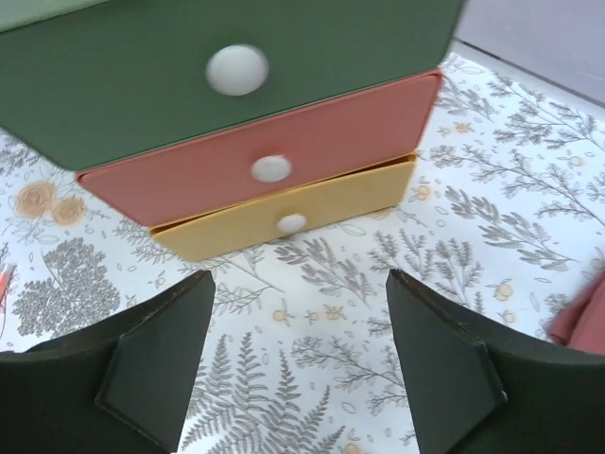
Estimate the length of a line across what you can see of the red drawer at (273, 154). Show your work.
Real size ≈ 17.5 cm
Endpoints: (107, 203), (430, 109)
Apparent size = √((430 - 107)² + (203 - 109)²) = 336 px
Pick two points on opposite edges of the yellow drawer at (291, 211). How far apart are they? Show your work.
Real size ≈ 17.5 cm
Endpoints: (166, 247), (409, 178)
Apparent size = √((409 - 166)² + (247 - 178)²) = 253 px
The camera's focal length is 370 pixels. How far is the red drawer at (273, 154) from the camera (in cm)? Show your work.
Depth = focal length × real size / apparent size = 370 × 17.5 / 336 = 19.3 cm
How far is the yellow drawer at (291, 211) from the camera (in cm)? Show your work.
Depth = focal length × real size / apparent size = 370 × 17.5 / 253 = 25.6 cm
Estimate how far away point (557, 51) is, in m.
0.34
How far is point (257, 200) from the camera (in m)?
0.23
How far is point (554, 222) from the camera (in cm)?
29.3
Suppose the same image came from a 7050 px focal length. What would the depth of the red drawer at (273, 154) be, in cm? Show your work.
Depth = focal length × real size / apparent size = 7050 × 17.5 / 336 = 367.2 cm
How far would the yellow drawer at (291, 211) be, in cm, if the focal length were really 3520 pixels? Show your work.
Depth = focal length × real size / apparent size = 3520 × 17.5 / 253 = 243.5 cm
